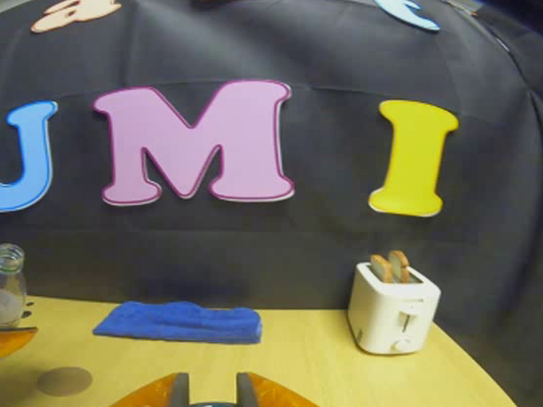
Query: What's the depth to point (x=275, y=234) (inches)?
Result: 25.4 inches or so.
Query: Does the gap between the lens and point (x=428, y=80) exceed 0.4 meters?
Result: yes
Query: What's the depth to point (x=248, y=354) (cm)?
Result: That's 52.2 centimeters.
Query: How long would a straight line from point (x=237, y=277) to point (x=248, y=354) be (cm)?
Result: Roughly 19.6 centimeters.
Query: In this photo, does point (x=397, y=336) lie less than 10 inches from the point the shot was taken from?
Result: no
